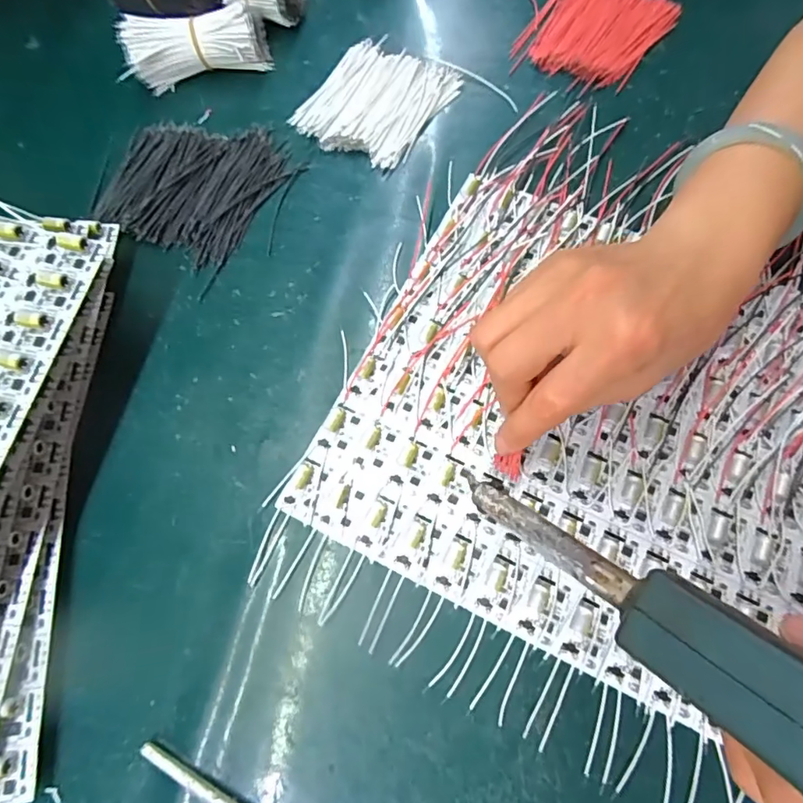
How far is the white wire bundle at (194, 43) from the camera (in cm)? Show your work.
Endpoints: (124, 60), (264, 28)
Physical size: about 10.0 cm
Size in pixels = sqrt((264 - 124)^2 + (60 - 28)^2) = 144 px
Focal length: about 520 px
Distance = focal length * physical size / size in pixels = 520 * 10.0 / 144 = 36.1 cm
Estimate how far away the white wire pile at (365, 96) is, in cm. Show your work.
Endpoints: (408, 53), (324, 150)
Physical size: about 8.8 cm
Size in pixels = sqrt((408 - 324)^2 + (150 - 53)^2) = 128 px
Distance = focal length * physical size / size in pixels = 520 * 8.8 / 128 = 35.8 cm
